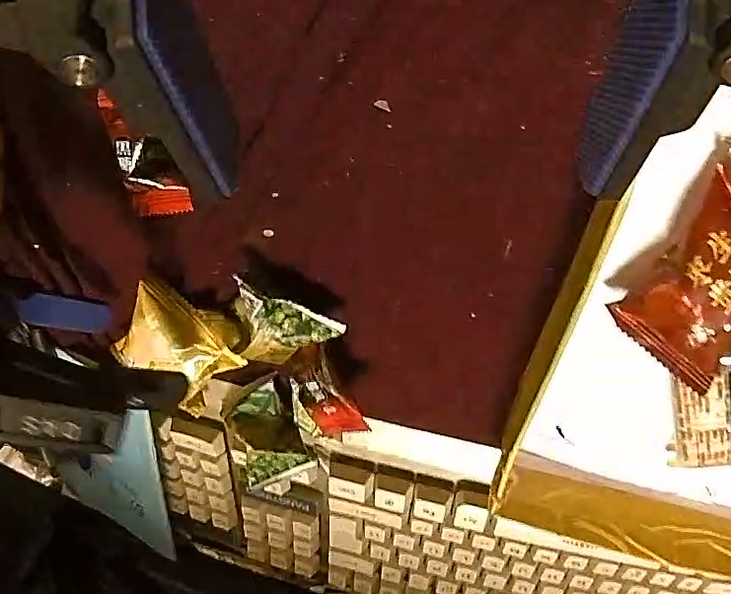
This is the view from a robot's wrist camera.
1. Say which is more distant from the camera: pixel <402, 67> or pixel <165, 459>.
Pixel <165, 459>.
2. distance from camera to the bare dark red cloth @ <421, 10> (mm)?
177mm.
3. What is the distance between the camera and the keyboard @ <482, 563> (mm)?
339mm.
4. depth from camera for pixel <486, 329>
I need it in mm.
256mm.
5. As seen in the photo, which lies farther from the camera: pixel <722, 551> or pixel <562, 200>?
Pixel <722, 551>.
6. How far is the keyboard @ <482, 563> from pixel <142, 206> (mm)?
275mm.
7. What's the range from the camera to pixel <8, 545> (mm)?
411mm.
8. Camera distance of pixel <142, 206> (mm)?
252mm.
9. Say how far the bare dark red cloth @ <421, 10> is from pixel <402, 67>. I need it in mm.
22mm.
